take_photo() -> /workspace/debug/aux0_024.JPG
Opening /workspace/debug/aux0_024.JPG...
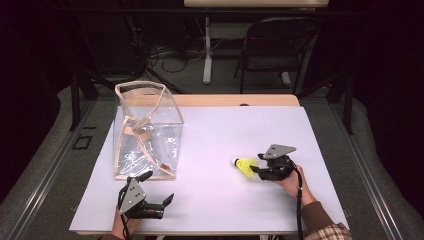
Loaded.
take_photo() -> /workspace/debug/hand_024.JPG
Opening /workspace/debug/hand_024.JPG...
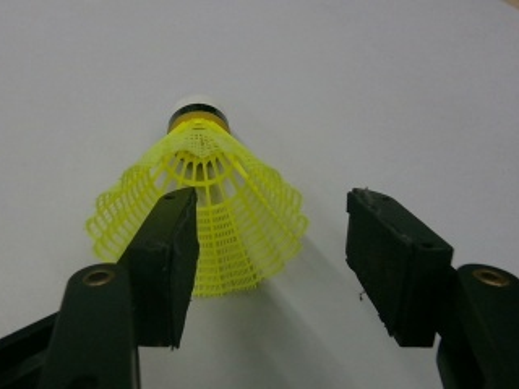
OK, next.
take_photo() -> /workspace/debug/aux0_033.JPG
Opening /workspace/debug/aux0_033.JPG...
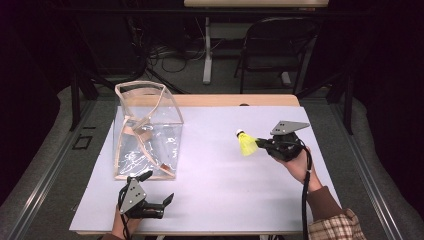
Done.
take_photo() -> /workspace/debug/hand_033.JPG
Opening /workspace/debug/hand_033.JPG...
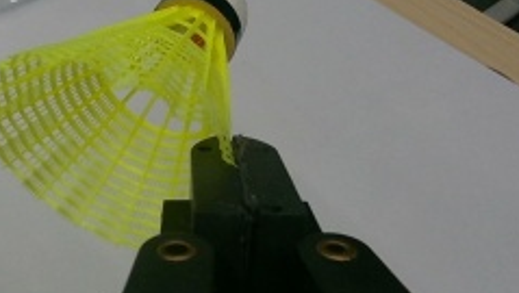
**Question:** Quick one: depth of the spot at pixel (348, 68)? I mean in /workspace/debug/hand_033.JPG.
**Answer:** 33.6 cm

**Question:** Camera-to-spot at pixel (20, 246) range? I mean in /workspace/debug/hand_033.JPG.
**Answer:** 21.9 cm

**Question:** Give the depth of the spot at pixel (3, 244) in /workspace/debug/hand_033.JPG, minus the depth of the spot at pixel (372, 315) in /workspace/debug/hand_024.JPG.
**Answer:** 8.5 cm

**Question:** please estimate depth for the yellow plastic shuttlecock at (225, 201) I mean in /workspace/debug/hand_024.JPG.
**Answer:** 14.4 cm

